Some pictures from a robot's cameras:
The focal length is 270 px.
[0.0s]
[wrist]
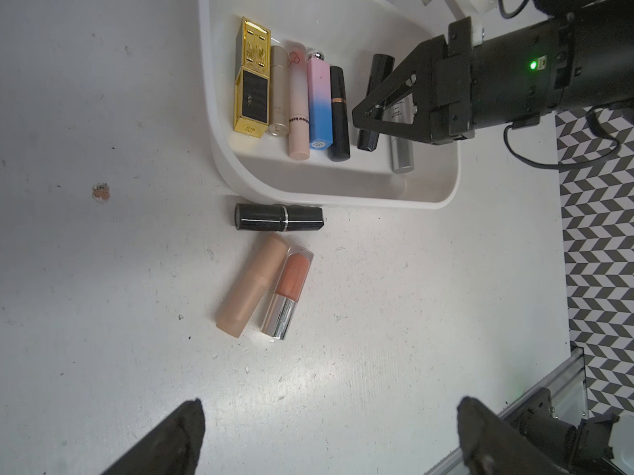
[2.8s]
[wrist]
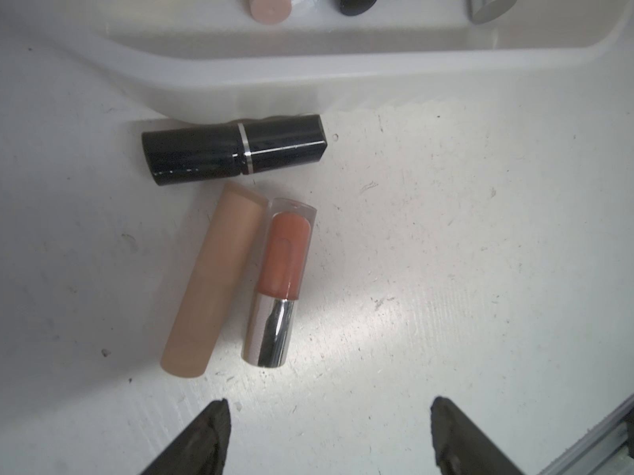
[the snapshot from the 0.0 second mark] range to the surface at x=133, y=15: 0.211 m.
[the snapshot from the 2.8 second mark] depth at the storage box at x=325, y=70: 0.087 m.
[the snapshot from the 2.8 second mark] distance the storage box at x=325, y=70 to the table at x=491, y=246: 0.180 m.
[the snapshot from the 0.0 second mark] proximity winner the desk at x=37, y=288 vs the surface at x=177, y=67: The desk at x=37, y=288.
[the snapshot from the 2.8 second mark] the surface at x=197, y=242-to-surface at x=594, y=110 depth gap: 0.094 m.
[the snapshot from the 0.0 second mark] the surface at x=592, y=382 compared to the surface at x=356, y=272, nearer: The surface at x=356, y=272.
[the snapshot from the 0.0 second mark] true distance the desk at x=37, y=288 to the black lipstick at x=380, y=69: 0.310 m.
